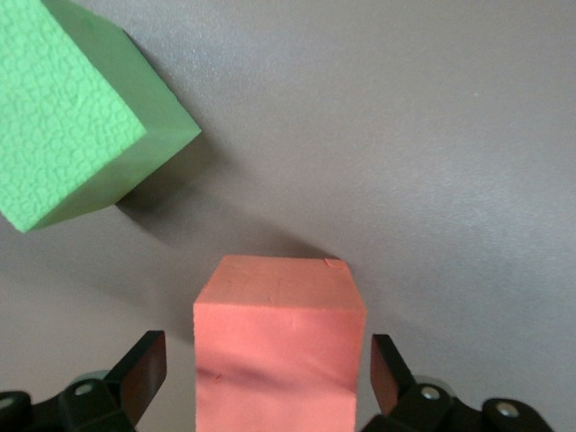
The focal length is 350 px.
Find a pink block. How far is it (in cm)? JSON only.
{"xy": [279, 321], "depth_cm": 12.4}
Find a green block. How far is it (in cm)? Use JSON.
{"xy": [91, 121], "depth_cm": 11.2}
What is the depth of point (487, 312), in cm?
18.3
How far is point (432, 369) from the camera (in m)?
0.191
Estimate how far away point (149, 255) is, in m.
0.183
